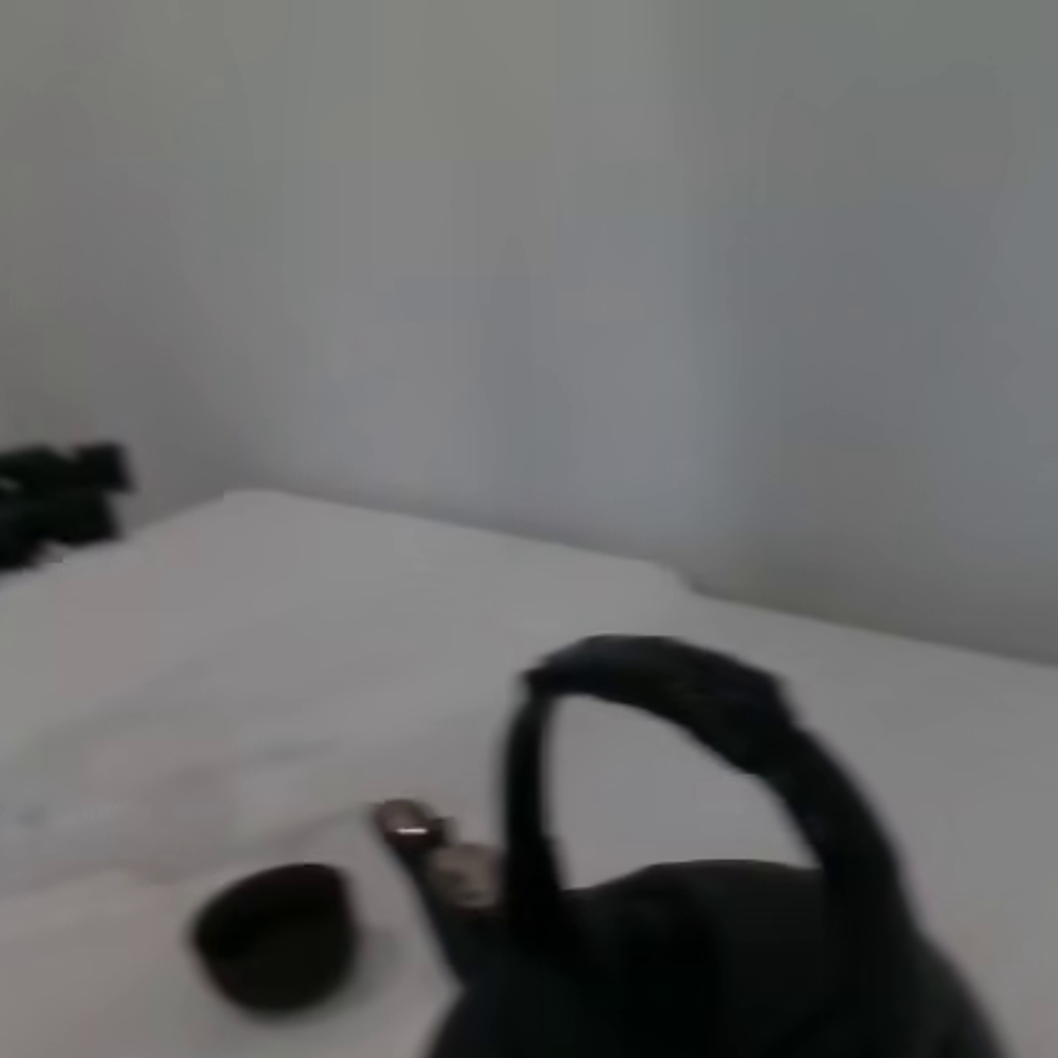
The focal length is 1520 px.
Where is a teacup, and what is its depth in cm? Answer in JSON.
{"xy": [275, 938], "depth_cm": 48.8}
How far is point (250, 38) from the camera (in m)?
0.86
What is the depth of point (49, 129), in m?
1.06
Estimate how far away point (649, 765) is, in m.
0.60
